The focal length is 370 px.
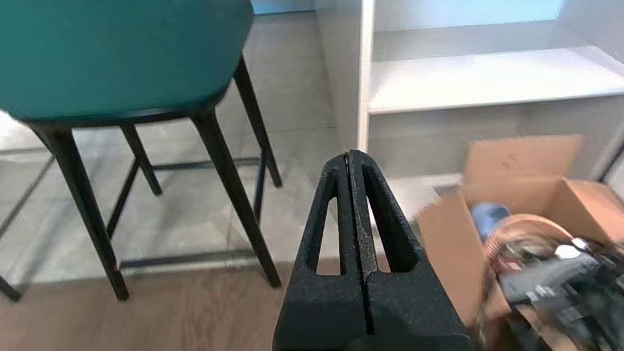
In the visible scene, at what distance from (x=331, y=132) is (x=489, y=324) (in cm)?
87.2

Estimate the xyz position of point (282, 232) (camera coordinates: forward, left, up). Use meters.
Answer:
(1.052, 0.084, -0.163)

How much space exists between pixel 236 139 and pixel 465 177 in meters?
0.863

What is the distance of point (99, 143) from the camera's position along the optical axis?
56.11 inches

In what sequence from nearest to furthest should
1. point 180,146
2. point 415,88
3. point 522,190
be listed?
point 415,88, point 522,190, point 180,146

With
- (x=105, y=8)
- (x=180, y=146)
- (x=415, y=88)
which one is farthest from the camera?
(x=180, y=146)

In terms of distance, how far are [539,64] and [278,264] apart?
76.7 centimetres

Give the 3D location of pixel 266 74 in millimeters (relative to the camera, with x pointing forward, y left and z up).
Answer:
(1714, 210, 471)

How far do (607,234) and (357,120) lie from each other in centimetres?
54.5

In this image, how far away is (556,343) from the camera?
1.683 ft

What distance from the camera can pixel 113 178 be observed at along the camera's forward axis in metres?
1.267

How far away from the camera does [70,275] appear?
99.5cm

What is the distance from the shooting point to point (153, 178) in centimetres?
113.3

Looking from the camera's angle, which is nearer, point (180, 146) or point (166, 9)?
point (166, 9)

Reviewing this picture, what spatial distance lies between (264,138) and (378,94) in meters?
0.415

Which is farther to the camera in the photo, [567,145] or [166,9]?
[567,145]

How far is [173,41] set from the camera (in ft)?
1.588

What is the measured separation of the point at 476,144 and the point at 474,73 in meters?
0.147

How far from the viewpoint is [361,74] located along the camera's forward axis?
62.6 centimetres

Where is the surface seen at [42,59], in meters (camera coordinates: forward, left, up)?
(0.467, 0.343, 0.147)

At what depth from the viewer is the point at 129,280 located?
968 mm

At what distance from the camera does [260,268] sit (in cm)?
97.2

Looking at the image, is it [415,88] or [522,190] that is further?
[522,190]
